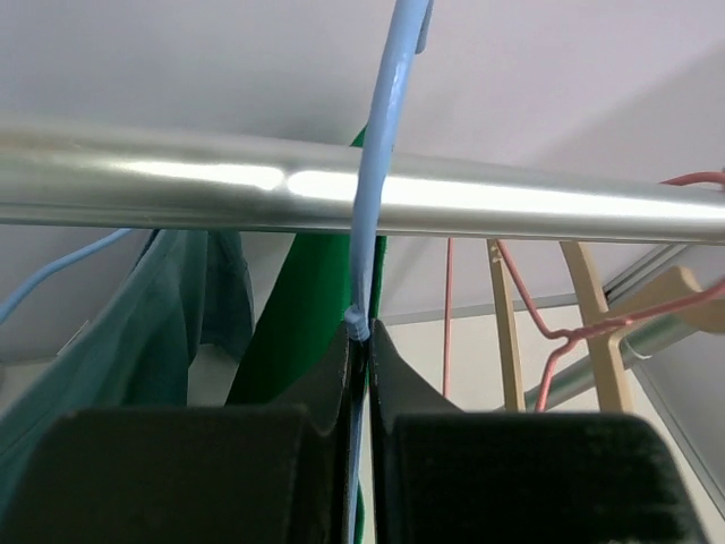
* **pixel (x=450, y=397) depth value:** 67 cm
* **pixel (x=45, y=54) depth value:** 26 cm
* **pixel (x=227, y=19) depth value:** 28 cm
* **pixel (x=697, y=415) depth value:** 82 cm
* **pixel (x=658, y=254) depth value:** 85 cm
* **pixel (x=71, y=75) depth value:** 27 cm
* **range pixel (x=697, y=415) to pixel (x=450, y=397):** 52 cm
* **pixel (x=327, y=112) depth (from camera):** 35 cm
